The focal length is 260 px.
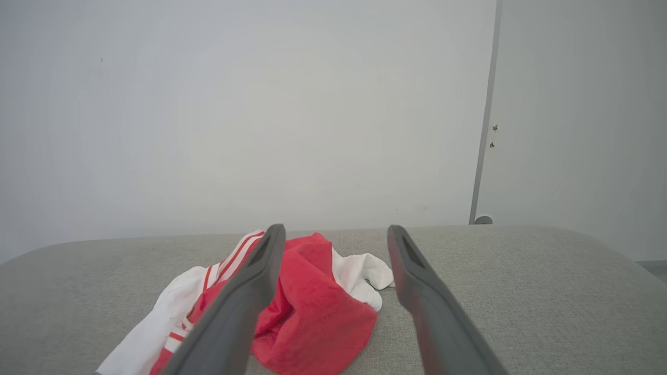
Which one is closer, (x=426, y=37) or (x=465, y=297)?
(x=465, y=297)

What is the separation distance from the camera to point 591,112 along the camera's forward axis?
0.528 m

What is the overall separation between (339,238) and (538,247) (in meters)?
0.282

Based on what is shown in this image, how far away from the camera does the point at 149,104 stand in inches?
21.67

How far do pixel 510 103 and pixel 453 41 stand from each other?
0.617 feet

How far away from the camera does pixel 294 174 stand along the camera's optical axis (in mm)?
588

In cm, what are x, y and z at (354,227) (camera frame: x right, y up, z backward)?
(4.6, -5.1, -62.5)

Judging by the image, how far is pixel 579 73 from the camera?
50.3 cm

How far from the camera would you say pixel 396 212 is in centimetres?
60.2

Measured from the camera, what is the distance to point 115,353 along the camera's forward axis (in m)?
0.216

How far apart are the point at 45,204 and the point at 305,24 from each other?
2.763 ft

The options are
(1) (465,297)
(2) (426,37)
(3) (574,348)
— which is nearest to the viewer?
(3) (574,348)

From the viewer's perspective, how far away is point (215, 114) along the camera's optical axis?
550mm

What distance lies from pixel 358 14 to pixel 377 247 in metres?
0.419

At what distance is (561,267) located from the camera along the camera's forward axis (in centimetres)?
30.6

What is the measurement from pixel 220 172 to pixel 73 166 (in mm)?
394

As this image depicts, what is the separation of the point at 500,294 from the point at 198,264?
0.398 m

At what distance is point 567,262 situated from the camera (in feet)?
1.028

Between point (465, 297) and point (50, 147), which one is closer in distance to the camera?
point (465, 297)

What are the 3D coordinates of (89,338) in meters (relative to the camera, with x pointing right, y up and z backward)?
(-0.264, -0.142, -0.263)

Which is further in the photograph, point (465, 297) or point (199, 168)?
point (199, 168)

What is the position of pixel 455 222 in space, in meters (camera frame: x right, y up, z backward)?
(0.278, -0.038, -0.600)

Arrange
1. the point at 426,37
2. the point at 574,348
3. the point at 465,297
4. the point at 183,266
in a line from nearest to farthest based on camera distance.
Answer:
1. the point at 574,348
2. the point at 465,297
3. the point at 183,266
4. the point at 426,37
